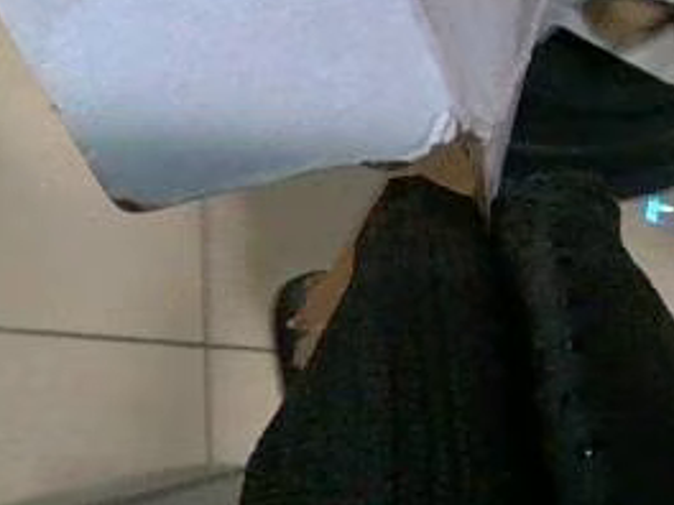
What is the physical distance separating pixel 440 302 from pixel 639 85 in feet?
1.631

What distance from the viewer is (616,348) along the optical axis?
0.069m

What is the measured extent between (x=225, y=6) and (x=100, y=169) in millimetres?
18

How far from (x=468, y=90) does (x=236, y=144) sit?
0.020m

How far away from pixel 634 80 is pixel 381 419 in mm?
511

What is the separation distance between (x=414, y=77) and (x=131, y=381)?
67.4 centimetres

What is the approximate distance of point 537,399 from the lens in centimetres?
6.9

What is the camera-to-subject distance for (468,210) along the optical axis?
0.294 ft

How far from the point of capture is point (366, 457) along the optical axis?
0.063 m

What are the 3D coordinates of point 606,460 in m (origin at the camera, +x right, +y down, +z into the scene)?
(0.016, 0.012, 0.062)

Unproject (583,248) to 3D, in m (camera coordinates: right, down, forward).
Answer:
(0.020, 0.000, 0.081)

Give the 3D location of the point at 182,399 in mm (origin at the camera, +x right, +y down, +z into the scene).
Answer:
(-102, 97, 716)

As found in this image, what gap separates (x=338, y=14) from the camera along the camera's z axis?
7.9 centimetres

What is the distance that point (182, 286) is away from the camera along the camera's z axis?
70.1 cm

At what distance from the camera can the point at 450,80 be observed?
0.272ft

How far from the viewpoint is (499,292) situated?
0.270 ft

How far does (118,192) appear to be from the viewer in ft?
0.283

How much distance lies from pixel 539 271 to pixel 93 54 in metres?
0.039
